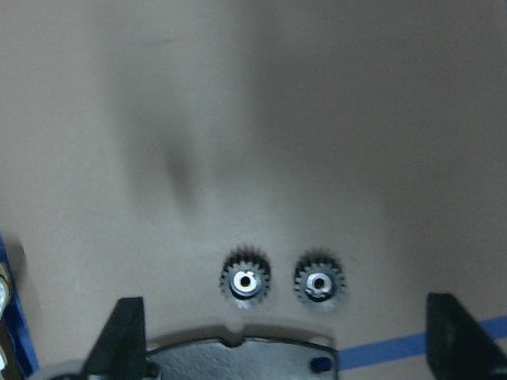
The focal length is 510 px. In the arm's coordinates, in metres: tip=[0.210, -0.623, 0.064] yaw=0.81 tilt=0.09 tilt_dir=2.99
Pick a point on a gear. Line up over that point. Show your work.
Gear: pixel (244, 283)
Where the gripper would land: (280, 254)
Offset right in the image ~ -0.016 m
Offset up in the image ~ -0.012 m
Image right, in the arm's axes = (cos(yaw), sin(yaw)) = (cos(0.81), sin(0.81)) = (0.689, 0.724)
Image up, in the arm's axes = (-sin(yaw), cos(yaw)) = (-0.724, 0.689)
Move = offset right * image right + offset up * image up = -0.016 * (0.689, 0.724) + (-0.012) * (-0.724, 0.689) = (-0.002, -0.020) m
Target = tip + move = (0.210, -0.623) + (-0.002, -0.020) = (0.208, -0.643) m
Distance to move = sqrt((-0.002)**2 + (-0.020)**2) = 0.02010 m
Lined up before the move (within 0.02 m)? 0.02010 >= 0.02, so no
